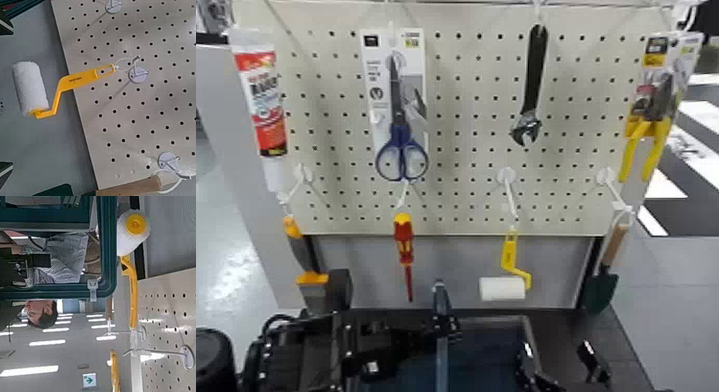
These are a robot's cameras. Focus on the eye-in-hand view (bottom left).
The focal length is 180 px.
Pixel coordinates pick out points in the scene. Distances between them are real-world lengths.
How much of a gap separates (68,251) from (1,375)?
9.808ft

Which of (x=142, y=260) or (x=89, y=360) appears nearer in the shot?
(x=142, y=260)

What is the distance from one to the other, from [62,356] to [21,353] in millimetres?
827

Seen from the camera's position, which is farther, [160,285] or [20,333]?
[20,333]

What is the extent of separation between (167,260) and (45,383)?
3212 mm

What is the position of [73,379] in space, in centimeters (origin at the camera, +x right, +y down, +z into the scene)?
(-41.2, 146.2, 299.4)

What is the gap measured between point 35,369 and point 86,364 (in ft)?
3.03

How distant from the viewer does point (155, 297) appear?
1.211ft

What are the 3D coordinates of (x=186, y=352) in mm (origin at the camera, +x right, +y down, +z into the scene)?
(136, 90, 272)

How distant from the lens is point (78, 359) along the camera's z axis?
3.30 metres

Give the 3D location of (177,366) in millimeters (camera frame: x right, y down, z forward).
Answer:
(137, 126, 302)

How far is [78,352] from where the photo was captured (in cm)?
344.3

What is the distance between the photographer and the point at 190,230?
0.975 feet

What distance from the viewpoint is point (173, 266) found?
35.3cm

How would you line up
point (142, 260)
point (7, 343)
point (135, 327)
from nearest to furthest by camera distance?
1. point (135, 327)
2. point (142, 260)
3. point (7, 343)

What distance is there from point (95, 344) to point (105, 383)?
847mm

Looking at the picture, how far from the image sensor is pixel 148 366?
42.3cm

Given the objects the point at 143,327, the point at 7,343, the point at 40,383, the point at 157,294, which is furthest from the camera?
the point at 7,343

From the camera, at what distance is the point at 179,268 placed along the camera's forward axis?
33.1 centimetres

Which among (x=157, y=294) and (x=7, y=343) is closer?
(x=157, y=294)

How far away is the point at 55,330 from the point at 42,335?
0.968 feet

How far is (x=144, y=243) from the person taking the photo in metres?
0.48

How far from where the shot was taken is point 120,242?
23.8 centimetres
